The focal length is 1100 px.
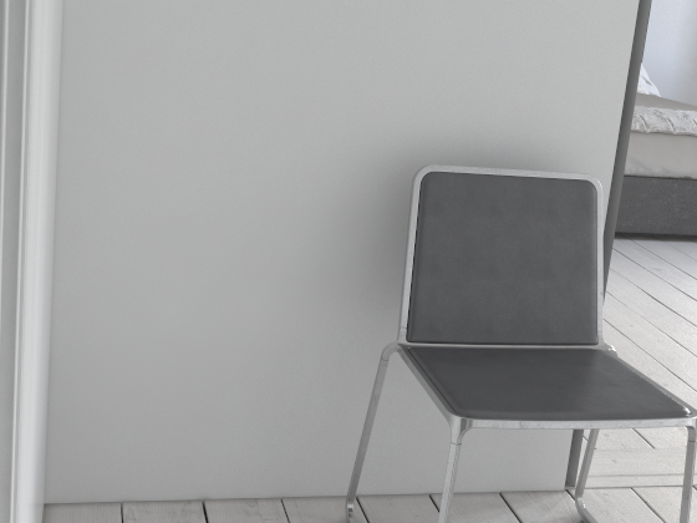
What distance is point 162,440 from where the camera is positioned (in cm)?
241

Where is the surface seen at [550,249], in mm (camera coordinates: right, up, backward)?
(426, 25, -2307)

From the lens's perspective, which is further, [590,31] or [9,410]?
[590,31]

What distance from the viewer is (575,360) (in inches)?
87.8

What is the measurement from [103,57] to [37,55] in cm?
90

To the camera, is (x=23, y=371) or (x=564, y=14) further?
(x=564, y=14)

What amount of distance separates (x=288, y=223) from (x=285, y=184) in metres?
0.08

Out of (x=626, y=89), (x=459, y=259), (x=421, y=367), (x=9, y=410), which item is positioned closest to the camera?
(x=9, y=410)

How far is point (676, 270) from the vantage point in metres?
4.81

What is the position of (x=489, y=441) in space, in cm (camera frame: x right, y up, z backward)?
(33, -42, -258)

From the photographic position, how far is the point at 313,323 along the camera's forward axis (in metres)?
2.41

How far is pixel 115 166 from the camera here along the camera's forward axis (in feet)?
7.29

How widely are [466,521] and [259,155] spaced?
935mm

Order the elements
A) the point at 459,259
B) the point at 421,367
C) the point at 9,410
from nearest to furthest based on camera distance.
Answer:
1. the point at 9,410
2. the point at 421,367
3. the point at 459,259

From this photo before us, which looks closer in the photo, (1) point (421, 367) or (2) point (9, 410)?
(2) point (9, 410)

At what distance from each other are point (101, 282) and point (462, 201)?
2.48 feet

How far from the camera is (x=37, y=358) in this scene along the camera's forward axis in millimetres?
1726

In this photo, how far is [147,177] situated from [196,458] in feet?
2.08

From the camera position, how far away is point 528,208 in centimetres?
229

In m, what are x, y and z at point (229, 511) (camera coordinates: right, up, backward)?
(-0.26, -0.54, -2.43)

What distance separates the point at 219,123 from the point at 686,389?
1.88 m

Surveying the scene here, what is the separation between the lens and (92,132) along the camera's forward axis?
7.21ft

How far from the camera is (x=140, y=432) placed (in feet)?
7.86
